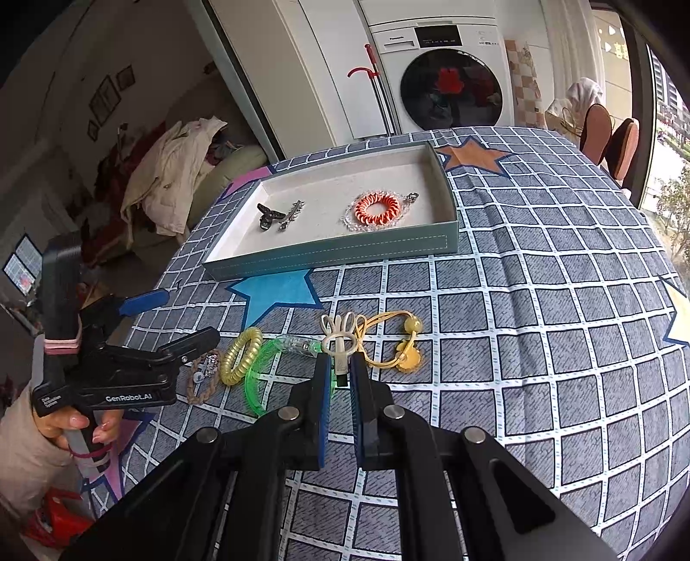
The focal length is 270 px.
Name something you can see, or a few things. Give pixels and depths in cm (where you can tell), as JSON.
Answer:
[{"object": "green bangle", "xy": [258, 379]}, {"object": "yellow cord bracelet", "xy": [401, 345]}, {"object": "gold coil band", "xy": [241, 356]}, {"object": "teal tray", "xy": [336, 254], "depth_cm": 25.4}, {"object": "clear bead bracelet", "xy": [377, 207]}]

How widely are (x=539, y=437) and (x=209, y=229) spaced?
0.56 metres

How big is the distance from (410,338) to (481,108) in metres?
1.31

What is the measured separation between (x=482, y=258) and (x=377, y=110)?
50.15 inches

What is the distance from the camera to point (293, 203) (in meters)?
0.39

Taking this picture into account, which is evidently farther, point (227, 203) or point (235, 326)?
point (227, 203)

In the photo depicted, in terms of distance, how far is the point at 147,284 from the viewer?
5.164 ft

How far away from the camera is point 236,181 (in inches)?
22.86

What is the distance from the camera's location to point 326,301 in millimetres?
242

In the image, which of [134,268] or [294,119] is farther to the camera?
[134,268]

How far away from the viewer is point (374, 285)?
23.6cm

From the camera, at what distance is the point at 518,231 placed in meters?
0.21

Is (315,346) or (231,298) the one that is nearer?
(315,346)

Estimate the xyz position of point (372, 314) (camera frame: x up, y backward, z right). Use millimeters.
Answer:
(-16, -217, 29)

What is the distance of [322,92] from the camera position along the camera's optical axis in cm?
91.1

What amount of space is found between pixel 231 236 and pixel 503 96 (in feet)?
4.38

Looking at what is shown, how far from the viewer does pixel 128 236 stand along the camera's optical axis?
3.661 ft

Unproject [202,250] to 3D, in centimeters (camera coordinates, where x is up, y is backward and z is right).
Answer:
(7.5, -40.8, -23.0)
